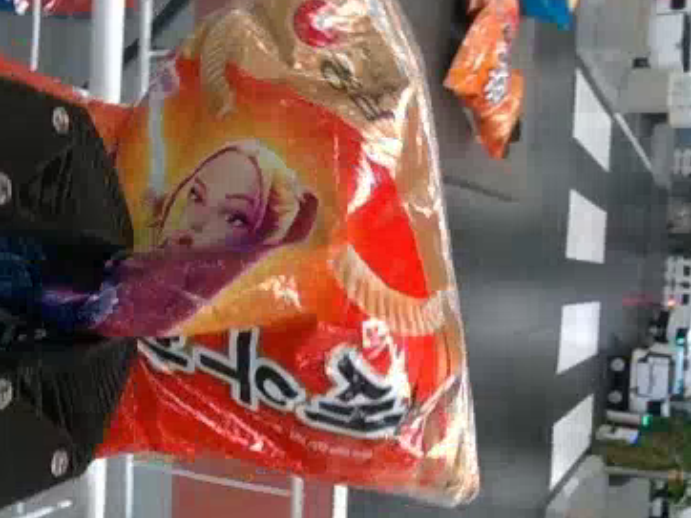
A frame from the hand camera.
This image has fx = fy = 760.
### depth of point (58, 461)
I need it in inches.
5.8 inches

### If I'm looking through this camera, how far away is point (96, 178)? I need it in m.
0.162 meters

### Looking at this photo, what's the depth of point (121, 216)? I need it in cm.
17.0 centimeters

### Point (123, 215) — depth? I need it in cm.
17.1 centimeters

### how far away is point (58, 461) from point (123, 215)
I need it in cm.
5.5 centimeters

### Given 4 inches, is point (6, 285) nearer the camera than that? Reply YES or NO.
NO

